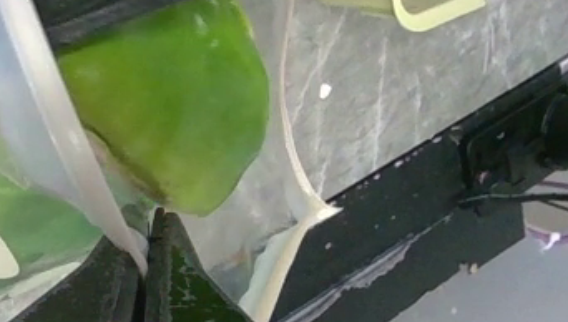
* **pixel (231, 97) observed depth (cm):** 14.2
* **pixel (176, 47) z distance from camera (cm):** 13.0
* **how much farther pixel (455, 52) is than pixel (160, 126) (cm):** 40.3
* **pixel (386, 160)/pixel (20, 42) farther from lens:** pixel (386, 160)
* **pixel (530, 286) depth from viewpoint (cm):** 64.5
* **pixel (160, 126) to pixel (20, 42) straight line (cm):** 3.4
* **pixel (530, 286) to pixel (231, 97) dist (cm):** 56.1
